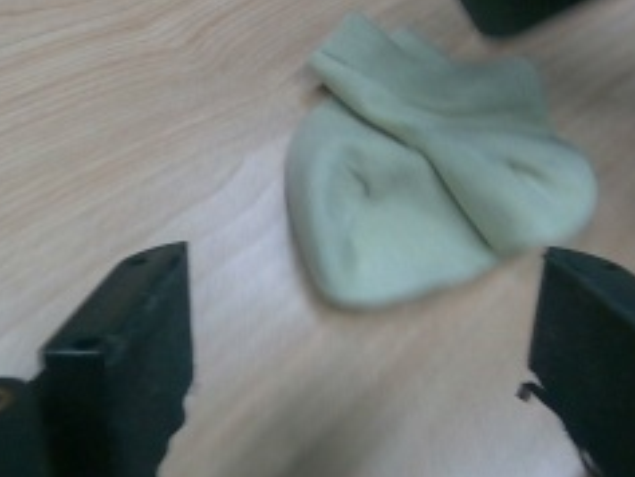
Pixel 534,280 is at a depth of 17 centimeters.
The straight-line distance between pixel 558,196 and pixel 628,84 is 9 centimeters.
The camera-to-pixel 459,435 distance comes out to 14 centimeters.
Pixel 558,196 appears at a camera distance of 17 centimeters.
